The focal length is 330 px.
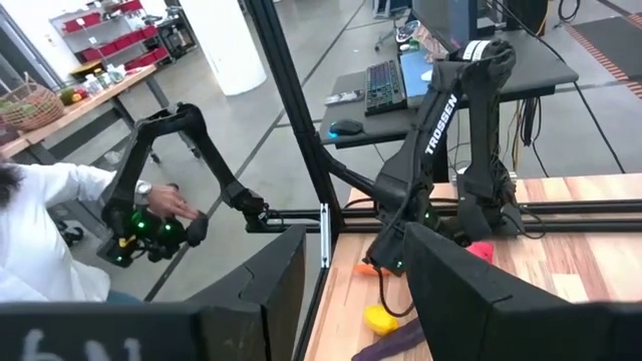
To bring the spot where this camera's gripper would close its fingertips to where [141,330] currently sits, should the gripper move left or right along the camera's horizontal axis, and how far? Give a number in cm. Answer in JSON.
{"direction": "left", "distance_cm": 3.0}

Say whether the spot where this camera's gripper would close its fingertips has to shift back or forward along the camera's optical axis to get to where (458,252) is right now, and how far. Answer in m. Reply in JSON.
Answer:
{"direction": "back", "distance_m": 0.028}

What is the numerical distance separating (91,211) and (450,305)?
2.92m

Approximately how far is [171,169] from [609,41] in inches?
183.09

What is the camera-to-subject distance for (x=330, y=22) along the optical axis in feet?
19.15

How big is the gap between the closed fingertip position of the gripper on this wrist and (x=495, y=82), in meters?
0.50

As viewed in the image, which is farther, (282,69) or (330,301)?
(330,301)

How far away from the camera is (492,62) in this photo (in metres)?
0.48

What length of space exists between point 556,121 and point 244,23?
3.73m

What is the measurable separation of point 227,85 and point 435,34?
157.74 inches

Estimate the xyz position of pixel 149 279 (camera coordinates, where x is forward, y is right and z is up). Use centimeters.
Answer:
(215.0, -117.1, -66.0)

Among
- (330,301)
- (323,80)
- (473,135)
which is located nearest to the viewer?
(473,135)

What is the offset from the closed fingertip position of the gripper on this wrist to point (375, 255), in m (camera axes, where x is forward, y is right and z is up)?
(0.382, 0.067, -0.094)

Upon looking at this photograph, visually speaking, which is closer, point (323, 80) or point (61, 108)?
point (61, 108)

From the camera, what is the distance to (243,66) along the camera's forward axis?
449.9 centimetres

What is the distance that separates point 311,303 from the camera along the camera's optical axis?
71.0 centimetres

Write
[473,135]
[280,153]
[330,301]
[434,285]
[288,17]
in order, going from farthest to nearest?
[288,17] → [280,153] → [330,301] → [473,135] → [434,285]

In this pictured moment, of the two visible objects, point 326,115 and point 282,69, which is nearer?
point 282,69

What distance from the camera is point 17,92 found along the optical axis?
2.02m

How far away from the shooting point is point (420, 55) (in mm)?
1293

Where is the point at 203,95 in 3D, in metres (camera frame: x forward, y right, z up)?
(5.094, -1.922, 1.345)

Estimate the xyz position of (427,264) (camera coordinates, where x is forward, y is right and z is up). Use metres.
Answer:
(0.085, 0.027, -0.022)

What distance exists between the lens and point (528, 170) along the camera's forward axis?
6.835ft

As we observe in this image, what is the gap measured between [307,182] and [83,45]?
5297 millimetres

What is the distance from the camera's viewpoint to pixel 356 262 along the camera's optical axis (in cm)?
76.7

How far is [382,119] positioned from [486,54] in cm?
64.1

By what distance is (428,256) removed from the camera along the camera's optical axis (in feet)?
0.28
